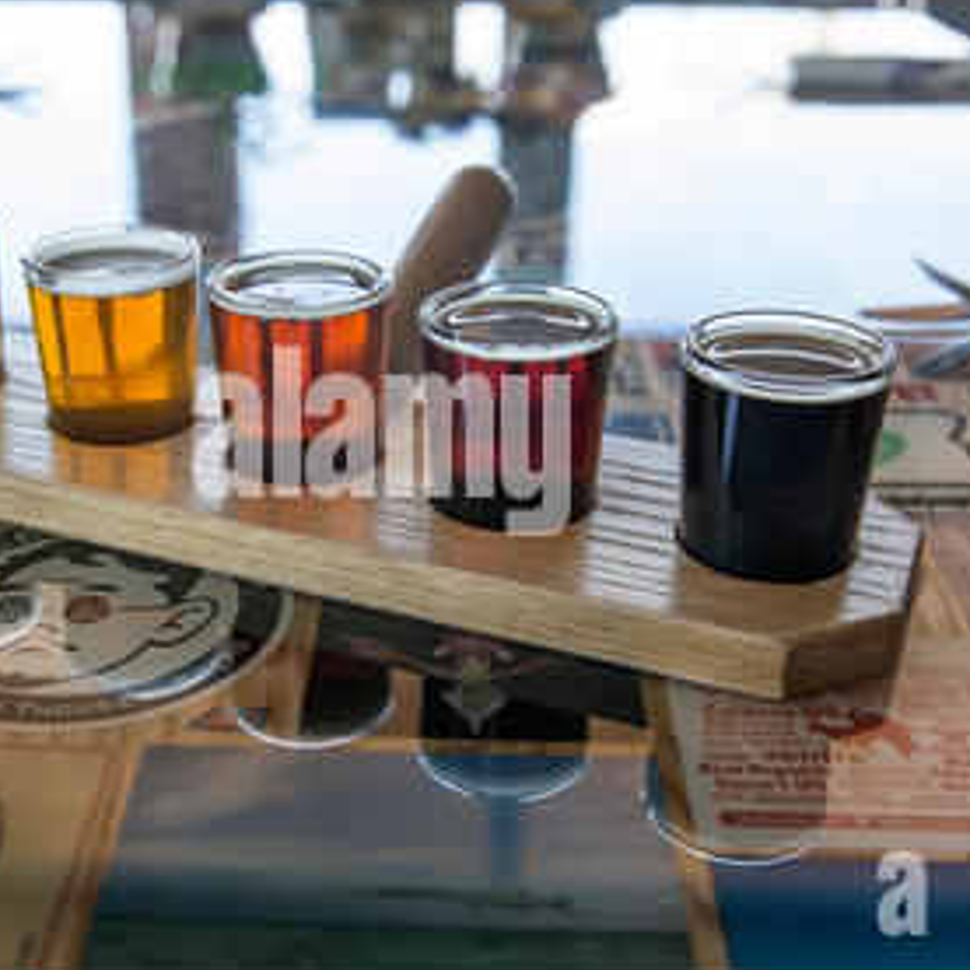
Lengthwise, the beer tasting glass near [779, 439] comes in at around 7.7 cm.
From where the picture was taken, the beer flight paddle near [397, 495] is about 69.1 cm away.
Looking through the camera, the beer label near [887, 765] is about 60.4 cm away.
Edge to edge, the beer tasting glass near [779, 439] spans 5.4 cm.
